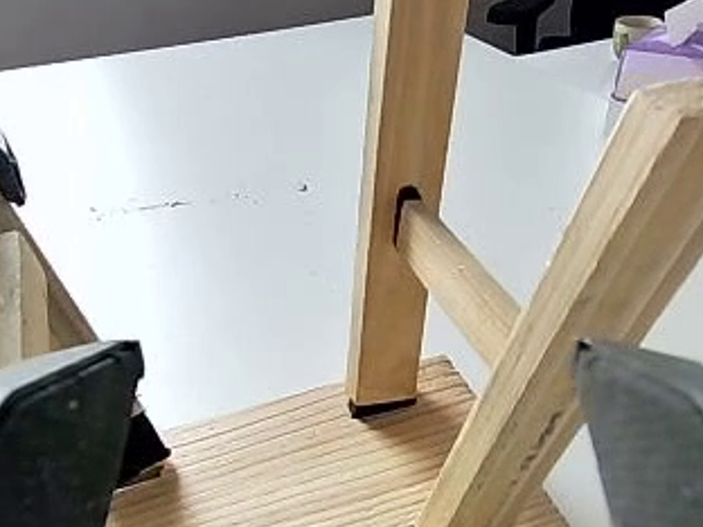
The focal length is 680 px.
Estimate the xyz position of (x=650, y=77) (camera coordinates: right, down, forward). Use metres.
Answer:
(0.303, -0.188, 0.700)

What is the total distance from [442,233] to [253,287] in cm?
25.5

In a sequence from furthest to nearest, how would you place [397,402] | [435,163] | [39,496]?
[397,402] → [435,163] → [39,496]

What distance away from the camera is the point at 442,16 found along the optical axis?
0.758ft

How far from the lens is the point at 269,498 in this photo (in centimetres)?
30.5

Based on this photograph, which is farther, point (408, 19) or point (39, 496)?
point (408, 19)

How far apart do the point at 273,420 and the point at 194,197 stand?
0.30 metres

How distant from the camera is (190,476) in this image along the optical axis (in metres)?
0.32

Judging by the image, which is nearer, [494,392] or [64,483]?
[64,483]

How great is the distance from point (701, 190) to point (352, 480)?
0.717 feet

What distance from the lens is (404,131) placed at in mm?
255

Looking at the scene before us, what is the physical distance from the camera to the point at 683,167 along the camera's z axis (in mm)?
134

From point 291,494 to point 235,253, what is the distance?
0.25 m

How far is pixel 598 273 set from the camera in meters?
0.15

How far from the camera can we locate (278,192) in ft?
1.95

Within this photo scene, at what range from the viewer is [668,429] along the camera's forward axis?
0.240 ft

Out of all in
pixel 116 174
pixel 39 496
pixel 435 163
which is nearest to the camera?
pixel 39 496

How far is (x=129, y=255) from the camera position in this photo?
526 millimetres

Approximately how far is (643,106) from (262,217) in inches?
17.66

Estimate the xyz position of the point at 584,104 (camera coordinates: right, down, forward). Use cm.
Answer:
(24.3, -16.4, 71.8)

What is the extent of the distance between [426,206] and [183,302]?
9.88 inches

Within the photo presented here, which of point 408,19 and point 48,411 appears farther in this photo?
point 408,19

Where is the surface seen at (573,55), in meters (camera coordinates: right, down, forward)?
(0.267, -0.248, 0.833)
